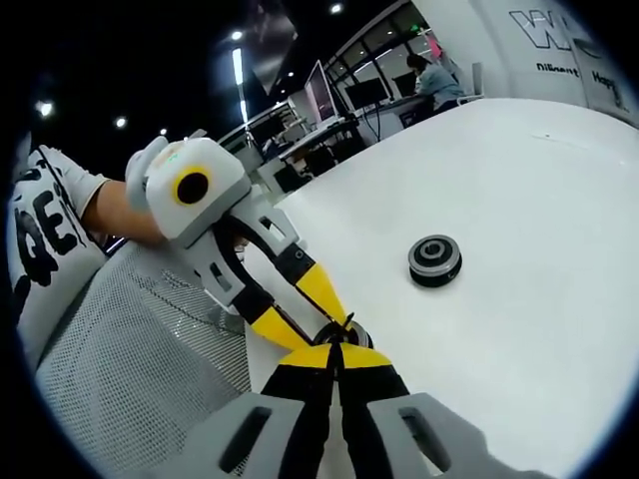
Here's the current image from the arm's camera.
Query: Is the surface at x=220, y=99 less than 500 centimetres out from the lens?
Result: Yes.
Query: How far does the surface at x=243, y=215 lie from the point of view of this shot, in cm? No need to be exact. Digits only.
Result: 15
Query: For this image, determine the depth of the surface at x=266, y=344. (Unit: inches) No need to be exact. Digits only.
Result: 7
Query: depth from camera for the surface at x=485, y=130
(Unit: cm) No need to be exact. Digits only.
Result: 33
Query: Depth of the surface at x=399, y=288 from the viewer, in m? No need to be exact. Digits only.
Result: 0.16
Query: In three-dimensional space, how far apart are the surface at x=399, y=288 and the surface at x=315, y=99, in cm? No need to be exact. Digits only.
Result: 87
